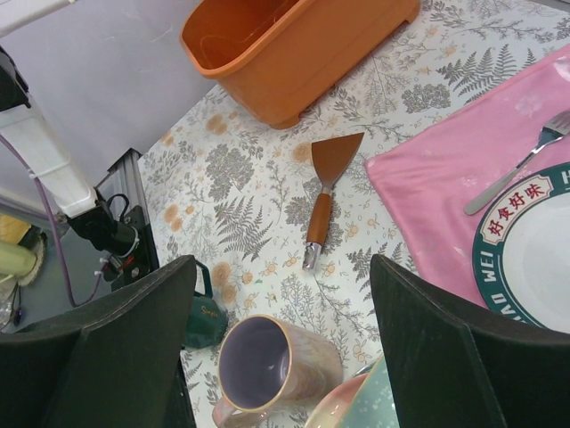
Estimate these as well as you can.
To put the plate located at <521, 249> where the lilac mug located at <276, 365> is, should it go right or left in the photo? Left.
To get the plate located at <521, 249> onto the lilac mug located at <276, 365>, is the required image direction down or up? Down.
